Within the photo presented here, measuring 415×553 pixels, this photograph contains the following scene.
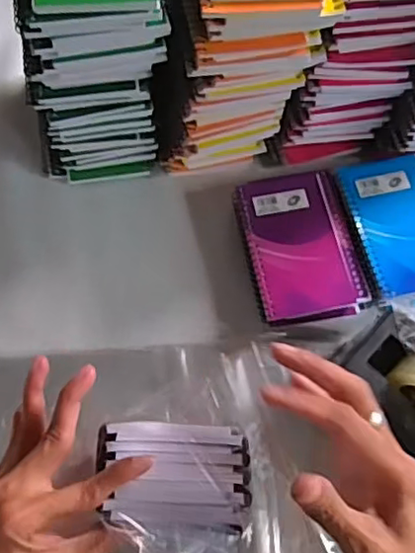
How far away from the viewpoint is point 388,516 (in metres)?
0.33

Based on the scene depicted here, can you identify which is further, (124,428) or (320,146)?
(320,146)

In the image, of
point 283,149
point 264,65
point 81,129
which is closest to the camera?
point 264,65

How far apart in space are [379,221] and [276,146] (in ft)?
0.41

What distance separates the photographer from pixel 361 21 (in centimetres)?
47.1

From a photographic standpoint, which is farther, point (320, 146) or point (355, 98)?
point (320, 146)

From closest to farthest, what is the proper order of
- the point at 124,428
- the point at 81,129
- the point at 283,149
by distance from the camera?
the point at 124,428 → the point at 81,129 → the point at 283,149

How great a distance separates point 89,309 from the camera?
56.2 cm

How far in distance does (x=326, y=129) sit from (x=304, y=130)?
0.02 m

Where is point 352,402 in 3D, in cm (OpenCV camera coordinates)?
(7.8, 6.8, 34.4)

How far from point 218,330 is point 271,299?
0.06m

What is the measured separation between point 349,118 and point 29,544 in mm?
454

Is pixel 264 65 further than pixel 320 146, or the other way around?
pixel 320 146

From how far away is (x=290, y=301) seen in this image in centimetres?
54.3

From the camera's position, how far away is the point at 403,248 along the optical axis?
0.57 metres

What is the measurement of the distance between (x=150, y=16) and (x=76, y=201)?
23.6 centimetres

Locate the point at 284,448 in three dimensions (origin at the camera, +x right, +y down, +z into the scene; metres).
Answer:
(0.064, 0.145, 0.531)

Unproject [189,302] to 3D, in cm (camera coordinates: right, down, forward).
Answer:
(-1.8, 2.4, 56.7)

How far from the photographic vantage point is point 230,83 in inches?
18.44

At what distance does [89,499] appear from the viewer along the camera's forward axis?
0.36 m

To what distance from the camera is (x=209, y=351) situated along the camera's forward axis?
54.8cm

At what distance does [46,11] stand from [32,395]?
24.9cm

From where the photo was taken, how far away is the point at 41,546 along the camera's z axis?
357mm
